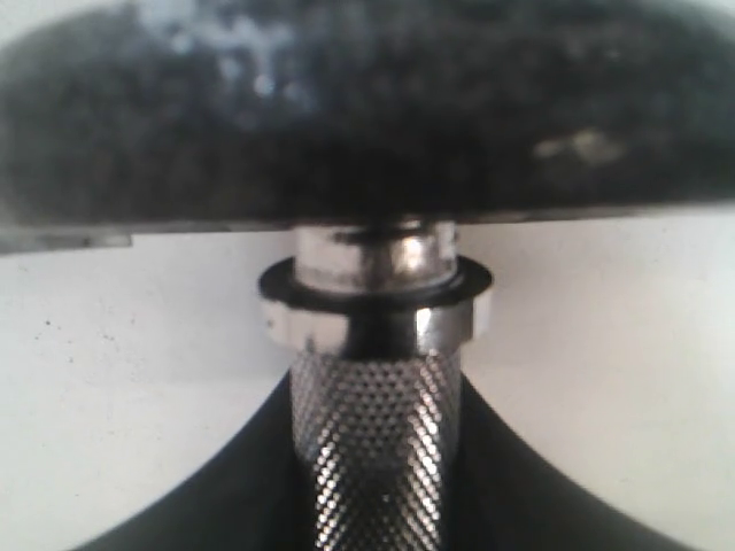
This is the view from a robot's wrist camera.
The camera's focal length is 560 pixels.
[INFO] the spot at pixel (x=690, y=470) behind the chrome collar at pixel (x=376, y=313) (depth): 2.6 inches
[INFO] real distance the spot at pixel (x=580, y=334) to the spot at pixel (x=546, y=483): 2.6 inches
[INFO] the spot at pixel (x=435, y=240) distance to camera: 3.0 inches
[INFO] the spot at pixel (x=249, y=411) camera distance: 5.4 inches
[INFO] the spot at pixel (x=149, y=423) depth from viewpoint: 5.4 inches
